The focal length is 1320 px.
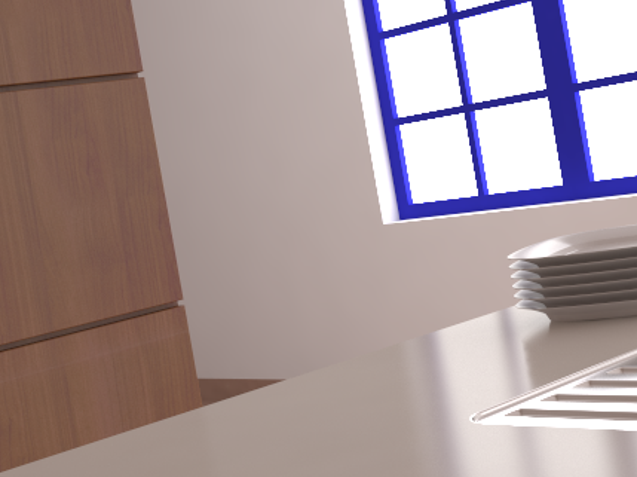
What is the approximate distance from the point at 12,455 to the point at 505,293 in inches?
113

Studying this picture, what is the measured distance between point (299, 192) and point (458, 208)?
0.77 metres

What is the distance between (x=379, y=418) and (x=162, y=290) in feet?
4.14

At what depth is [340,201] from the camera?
522 centimetres

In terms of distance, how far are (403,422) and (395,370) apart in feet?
0.76

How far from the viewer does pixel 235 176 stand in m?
5.67

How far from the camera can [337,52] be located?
16.7 ft

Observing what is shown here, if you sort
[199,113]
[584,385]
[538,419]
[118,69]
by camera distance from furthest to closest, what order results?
[199,113] → [118,69] → [584,385] → [538,419]

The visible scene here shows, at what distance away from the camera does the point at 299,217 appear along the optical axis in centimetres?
541

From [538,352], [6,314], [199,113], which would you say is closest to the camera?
[538,352]

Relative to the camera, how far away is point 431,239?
16.1 feet

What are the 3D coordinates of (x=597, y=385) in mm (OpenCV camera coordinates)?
(220, 116, 1050)

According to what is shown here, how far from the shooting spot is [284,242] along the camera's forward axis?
5.51m

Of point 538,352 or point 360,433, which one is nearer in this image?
point 360,433

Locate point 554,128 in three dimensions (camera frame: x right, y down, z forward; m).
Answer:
(0.81, -0.38, 4.53)

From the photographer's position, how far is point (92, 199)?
2.17 m

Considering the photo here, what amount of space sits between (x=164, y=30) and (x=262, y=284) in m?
1.23

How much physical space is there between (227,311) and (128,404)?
3.67m

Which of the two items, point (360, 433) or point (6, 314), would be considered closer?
point (360, 433)

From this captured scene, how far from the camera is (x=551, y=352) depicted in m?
1.18

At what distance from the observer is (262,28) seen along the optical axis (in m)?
5.38

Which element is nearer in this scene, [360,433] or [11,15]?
[360,433]

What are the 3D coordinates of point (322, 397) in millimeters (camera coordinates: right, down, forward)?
(4, 139, 1162)
